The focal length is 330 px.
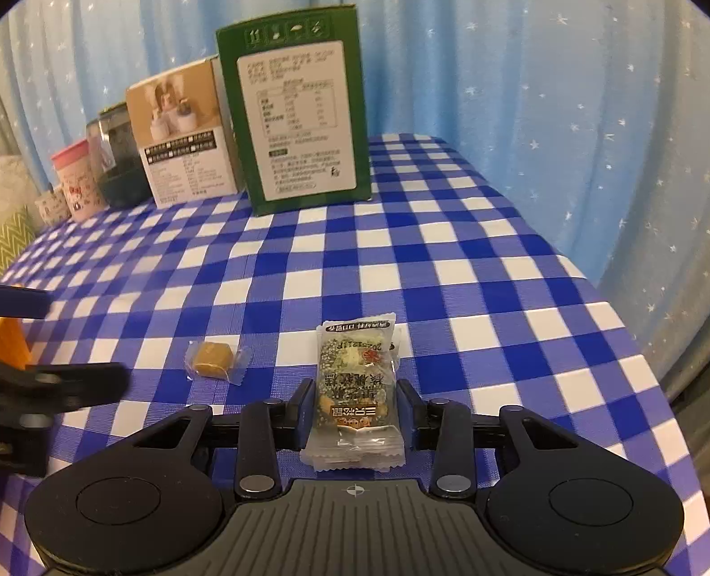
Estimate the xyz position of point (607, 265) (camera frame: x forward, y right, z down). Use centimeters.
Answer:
(68.3, 64.7, -6.8)

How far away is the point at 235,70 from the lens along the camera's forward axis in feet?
0.791

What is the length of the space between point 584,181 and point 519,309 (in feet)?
1.784

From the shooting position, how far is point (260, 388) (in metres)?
0.184

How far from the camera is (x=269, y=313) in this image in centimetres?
22.7

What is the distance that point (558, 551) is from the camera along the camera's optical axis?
0.107ft

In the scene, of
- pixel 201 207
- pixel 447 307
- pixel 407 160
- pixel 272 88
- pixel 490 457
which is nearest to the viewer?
pixel 490 457

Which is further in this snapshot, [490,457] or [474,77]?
[474,77]

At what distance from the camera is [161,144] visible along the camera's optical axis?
35.1 cm

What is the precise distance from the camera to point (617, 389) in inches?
6.06

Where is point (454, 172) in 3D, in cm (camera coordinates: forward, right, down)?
(39.1, 12.3, -14.5)

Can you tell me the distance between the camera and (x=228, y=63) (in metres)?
0.235

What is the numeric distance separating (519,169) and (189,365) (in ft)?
2.126

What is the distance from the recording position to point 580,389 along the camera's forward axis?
0.160 meters

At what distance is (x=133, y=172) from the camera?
0.404 m

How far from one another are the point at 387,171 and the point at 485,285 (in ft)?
0.765

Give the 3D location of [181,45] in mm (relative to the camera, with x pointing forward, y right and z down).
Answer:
(503, -364, -522)

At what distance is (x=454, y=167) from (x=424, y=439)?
39.5cm

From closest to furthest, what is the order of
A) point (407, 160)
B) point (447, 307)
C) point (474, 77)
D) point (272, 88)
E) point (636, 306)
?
1. point (447, 307)
2. point (272, 88)
3. point (407, 160)
4. point (474, 77)
5. point (636, 306)

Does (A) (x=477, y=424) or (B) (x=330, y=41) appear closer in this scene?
(A) (x=477, y=424)

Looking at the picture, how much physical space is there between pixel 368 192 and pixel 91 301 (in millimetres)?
304

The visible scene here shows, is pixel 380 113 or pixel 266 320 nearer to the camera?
pixel 266 320

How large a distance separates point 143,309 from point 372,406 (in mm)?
218
